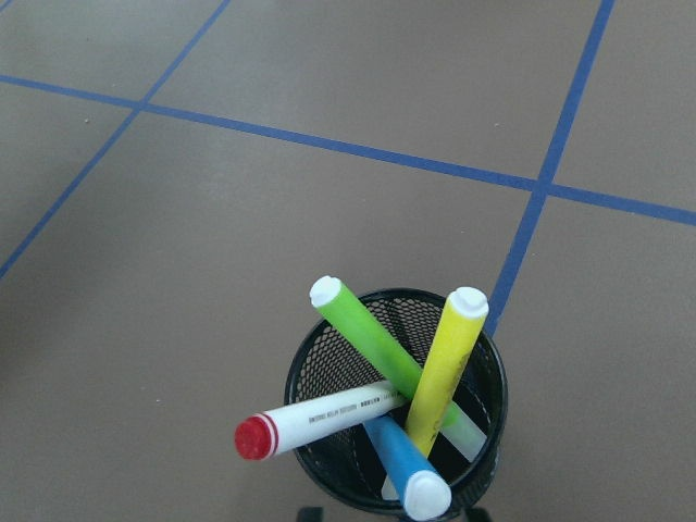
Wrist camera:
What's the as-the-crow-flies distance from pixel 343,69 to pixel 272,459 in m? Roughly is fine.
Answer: 0.34
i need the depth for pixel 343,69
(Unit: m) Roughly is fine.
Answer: 0.46
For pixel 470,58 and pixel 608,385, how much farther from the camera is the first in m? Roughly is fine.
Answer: 0.16
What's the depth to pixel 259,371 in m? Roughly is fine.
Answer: 0.33
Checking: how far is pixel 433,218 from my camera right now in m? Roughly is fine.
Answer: 0.35
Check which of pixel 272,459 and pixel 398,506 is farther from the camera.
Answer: pixel 272,459
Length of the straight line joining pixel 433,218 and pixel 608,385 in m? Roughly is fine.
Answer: 0.15
